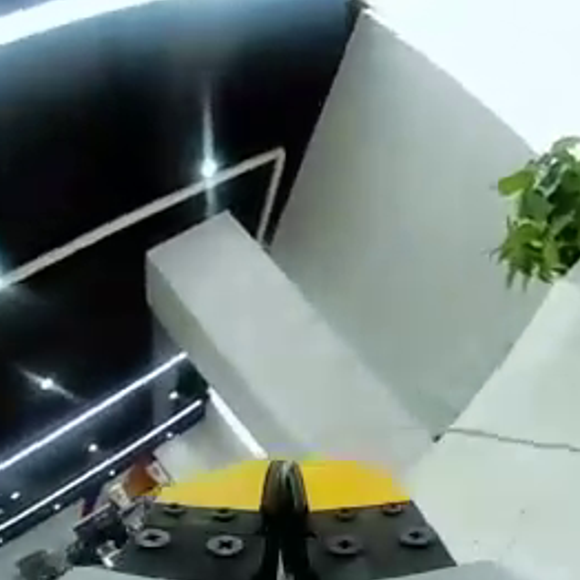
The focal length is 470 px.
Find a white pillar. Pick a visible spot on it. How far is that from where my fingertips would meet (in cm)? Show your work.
Where the fingertips would meet: pixel (263, 416), depth ~ 12.4 cm
White pillar: pixel (222, 299), depth ~ 299.2 cm
Forward = object depth - fingertip depth = 299.2 - 12.4 = 286.8 cm
Right of the fingertips ~ -31.8 cm
Down from the fingertips ~ 36.0 cm
Straight-line distance = sqrt(forward**2 + right**2 + down**2) = sqrt(286.8**2 + (-31.8)**2 + 36.0**2) = 290.8 cm
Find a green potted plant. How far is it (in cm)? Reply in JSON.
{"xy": [567, 191], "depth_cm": 76.6}
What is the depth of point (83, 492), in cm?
484.0
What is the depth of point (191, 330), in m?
3.028
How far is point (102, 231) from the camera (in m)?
2.792
